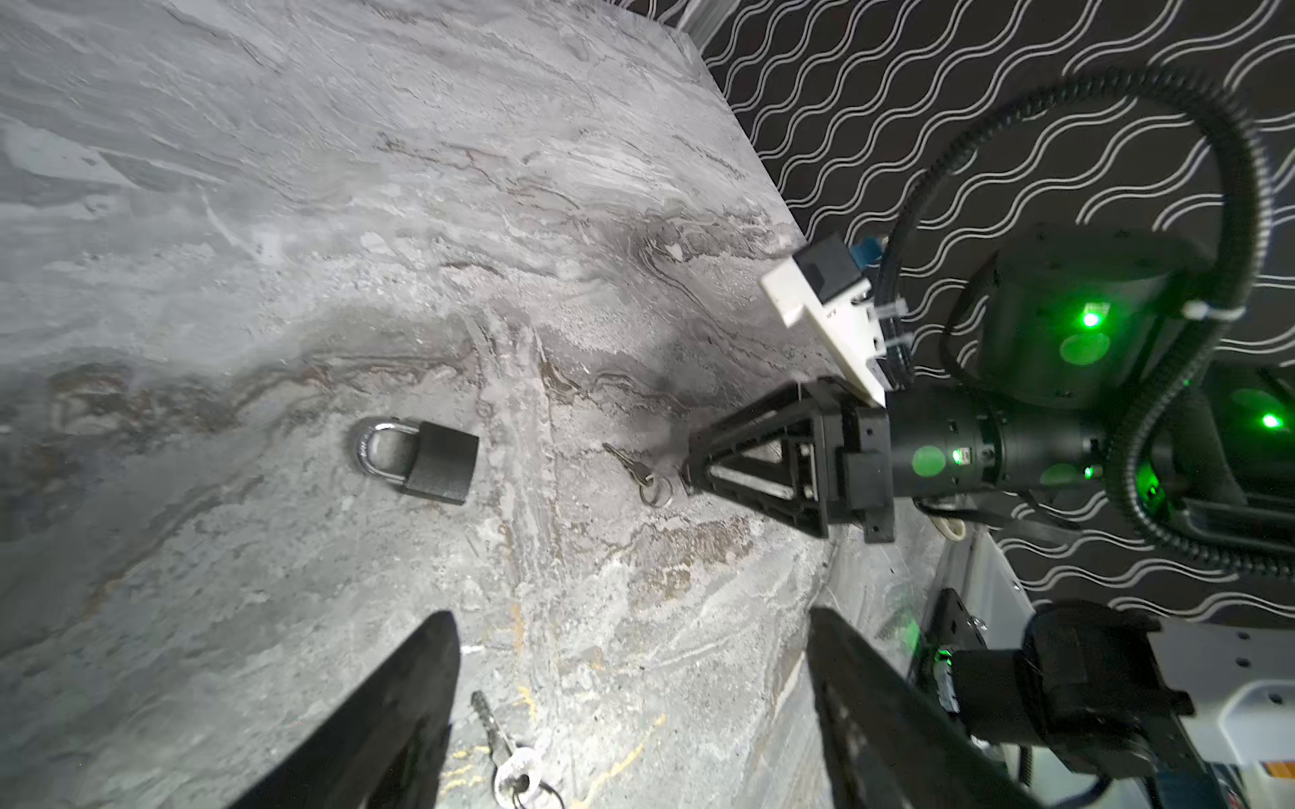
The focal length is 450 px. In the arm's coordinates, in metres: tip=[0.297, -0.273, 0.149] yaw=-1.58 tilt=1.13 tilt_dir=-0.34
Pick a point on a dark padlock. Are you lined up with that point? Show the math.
Dark padlock: pixel (438, 478)
Spot straight below the gripper: (442, 663)
Error right in the image ≈ -0.020 m
Error up in the image ≈ 0.068 m
Image right, in the arm's axes = (cos(yaw), sin(yaw)) = (cos(-1.58), sin(-1.58)) = (-0.009, -1.000)
Image up, in the arm's axes = (-sin(yaw), cos(yaw)) = (1.000, -0.009)
Move = error right × image right + error up × image up = -0.020 × (-0.009, -1.000) + 0.068 × (1.000, -0.009) = (0.068, 0.019) m
New position = tip + move = (0.297, -0.273) + (0.068, 0.019) = (0.365, -0.254) m
Distance to move = √(0.068² + 0.019²) = 0.071 m
Lined up (within 0.02 m)? 0.071 ≥ 0.02, so no
